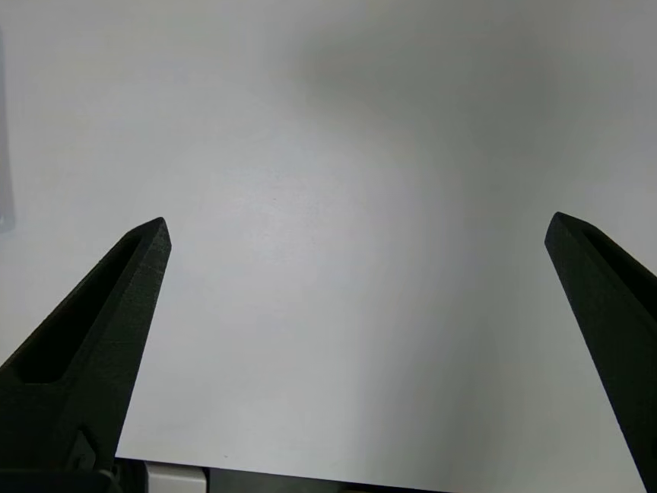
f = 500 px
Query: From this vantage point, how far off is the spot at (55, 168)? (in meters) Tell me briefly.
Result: 0.280 meters from the camera.
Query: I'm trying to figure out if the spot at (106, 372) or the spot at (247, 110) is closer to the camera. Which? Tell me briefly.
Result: That's the spot at (106, 372).
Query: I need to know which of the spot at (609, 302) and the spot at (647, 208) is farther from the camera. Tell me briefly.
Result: The spot at (647, 208) is further.
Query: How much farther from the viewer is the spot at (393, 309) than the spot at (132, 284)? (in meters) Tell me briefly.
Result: It's 0.201 meters farther away.
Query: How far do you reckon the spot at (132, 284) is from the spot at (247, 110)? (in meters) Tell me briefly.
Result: ~0.187 meters
